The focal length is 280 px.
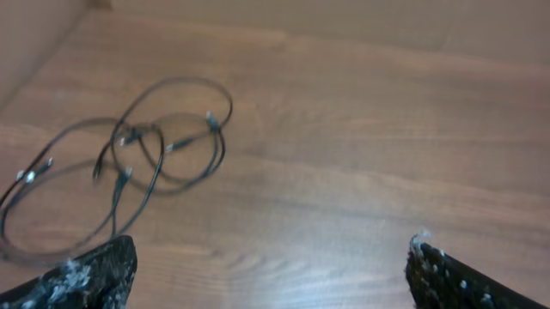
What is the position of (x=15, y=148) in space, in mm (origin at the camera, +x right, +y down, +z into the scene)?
(-445, -10, 471)

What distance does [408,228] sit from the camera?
426 millimetres

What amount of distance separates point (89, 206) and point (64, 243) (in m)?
0.058

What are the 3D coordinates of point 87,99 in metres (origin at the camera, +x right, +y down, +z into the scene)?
(-0.367, -0.109, 0.538)

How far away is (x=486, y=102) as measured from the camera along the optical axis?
58.1 cm

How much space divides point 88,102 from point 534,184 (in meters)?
0.825

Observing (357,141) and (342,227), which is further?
(357,141)

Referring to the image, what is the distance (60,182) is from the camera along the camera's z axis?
0.441 m

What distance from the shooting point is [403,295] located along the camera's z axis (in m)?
0.375

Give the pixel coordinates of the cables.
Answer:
(161,147)

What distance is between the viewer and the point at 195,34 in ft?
2.174

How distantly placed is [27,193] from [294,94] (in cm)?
48.2

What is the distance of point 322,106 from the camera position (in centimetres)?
55.4

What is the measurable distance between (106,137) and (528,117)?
81.8cm

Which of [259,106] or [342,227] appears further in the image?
[259,106]

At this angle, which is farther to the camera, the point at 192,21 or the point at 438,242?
the point at 192,21

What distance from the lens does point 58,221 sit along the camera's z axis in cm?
40.7

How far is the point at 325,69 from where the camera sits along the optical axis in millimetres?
615
